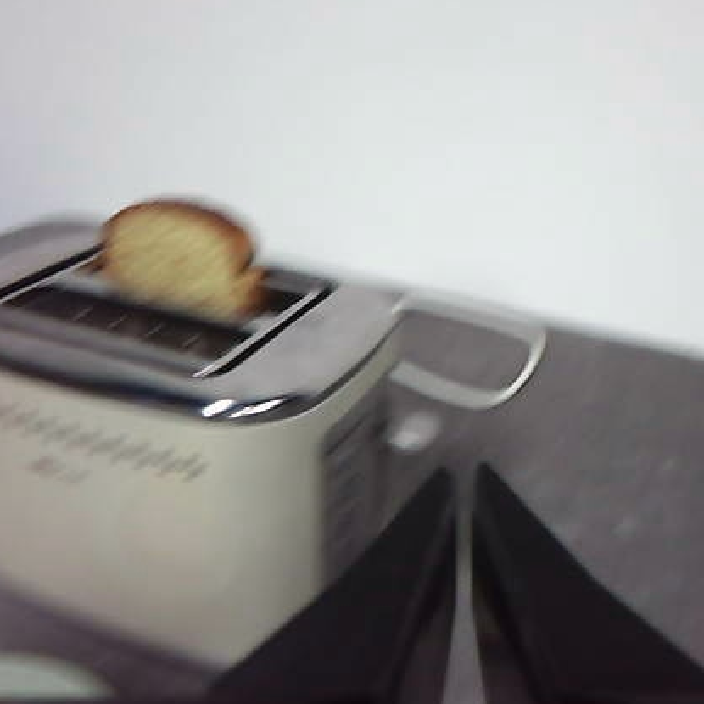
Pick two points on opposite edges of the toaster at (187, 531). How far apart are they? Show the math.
True size ≈ 18.1 cm
Endpoints: (165, 650), (228, 324)
Apparent size = √((228 - 165)² + (650 - 324)²) = 332 px
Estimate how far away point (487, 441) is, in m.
0.629
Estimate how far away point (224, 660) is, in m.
0.406
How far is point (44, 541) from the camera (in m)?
0.420
